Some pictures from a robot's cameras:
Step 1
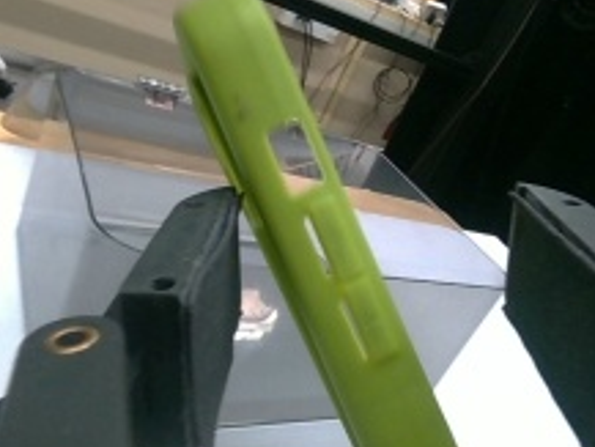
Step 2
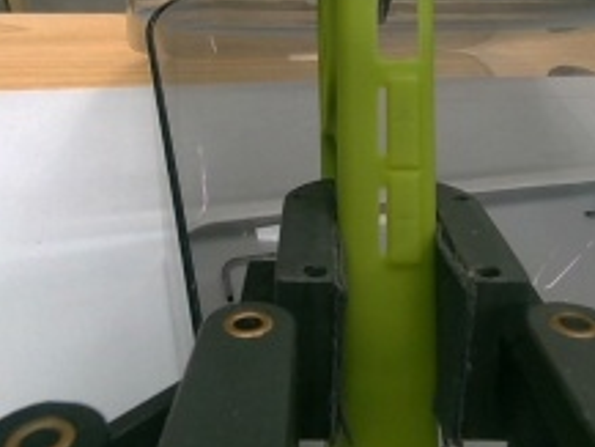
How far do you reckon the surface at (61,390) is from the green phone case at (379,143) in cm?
15.1 centimetres
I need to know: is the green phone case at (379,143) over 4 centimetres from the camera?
yes
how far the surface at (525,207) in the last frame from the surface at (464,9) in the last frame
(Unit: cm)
10.9 centimetres
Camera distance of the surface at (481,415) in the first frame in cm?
38.1 centimetres
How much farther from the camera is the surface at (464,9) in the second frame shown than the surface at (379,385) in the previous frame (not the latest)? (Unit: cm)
9.9 centimetres
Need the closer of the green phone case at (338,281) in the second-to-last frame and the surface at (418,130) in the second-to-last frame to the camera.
the green phone case at (338,281) in the second-to-last frame
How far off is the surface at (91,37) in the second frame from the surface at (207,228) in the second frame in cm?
16.6 centimetres
